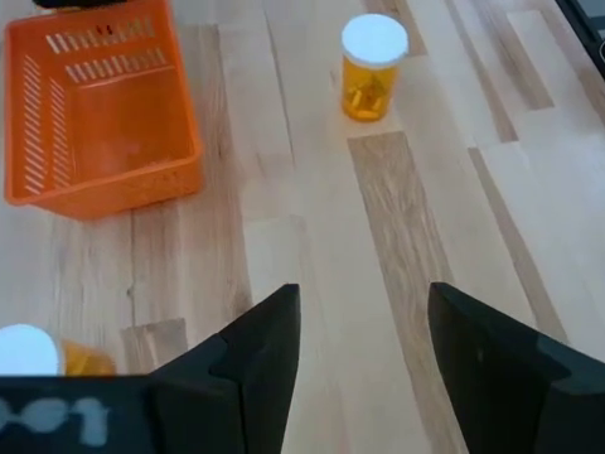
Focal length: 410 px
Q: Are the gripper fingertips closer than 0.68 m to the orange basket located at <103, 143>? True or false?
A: True.
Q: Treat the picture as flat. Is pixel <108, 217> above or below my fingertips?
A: Above.
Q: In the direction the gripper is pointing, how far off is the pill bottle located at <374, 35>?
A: 20.4 cm.
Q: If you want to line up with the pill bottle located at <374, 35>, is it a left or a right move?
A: Right.
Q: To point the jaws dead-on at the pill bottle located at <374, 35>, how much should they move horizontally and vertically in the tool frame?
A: Right 1.8 cm / up 8.5 cm.
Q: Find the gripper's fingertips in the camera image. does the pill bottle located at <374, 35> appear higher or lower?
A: Higher.
